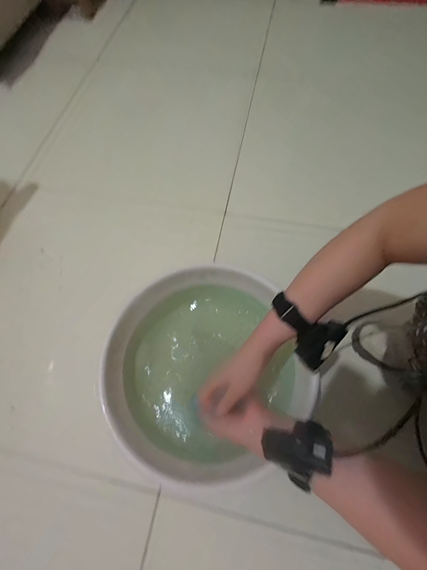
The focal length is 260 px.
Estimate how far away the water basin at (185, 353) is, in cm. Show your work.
Endpoints: (100, 378), (320, 378)
True span ≈ 38.0 cm
Span in pixels = 320 − 100 = 220 px
Distance from the camera = focal length × true span ÷ span in pixels = 260 × 38.0 ÷ 220 = 44.9 cm
